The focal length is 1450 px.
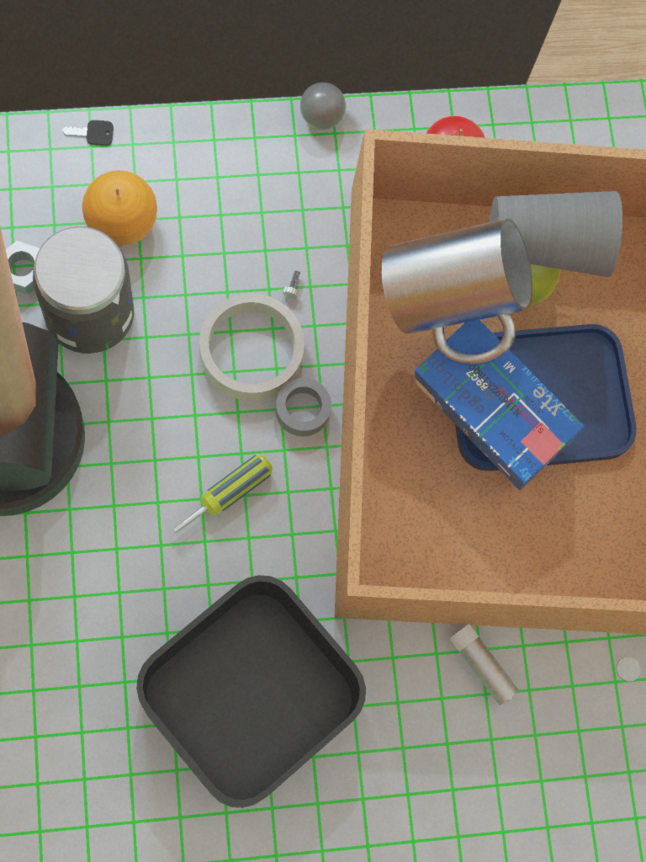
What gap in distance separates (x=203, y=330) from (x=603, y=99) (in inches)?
17.94

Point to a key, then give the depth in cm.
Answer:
(93,132), 134.4 cm

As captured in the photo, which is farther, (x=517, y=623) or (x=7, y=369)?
(x=517, y=623)

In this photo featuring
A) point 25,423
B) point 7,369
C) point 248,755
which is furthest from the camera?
point 248,755

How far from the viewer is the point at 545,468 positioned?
50.81 inches

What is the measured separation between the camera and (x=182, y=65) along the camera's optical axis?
1.97 meters

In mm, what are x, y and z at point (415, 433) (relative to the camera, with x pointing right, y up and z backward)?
(82, -3, -1290)

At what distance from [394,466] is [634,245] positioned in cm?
31.5

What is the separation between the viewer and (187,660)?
1222 mm

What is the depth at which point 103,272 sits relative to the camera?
1.20 m

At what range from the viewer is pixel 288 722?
1.21 metres

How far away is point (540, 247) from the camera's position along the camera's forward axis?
121.0cm

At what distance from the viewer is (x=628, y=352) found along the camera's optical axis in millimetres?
1326

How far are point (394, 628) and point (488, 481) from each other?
155 mm

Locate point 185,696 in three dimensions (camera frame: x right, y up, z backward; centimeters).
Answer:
(-11.5, -22.2, -121.4)

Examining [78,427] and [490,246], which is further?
[78,427]

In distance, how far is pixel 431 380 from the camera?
47.90 inches

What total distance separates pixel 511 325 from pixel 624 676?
0.32 meters
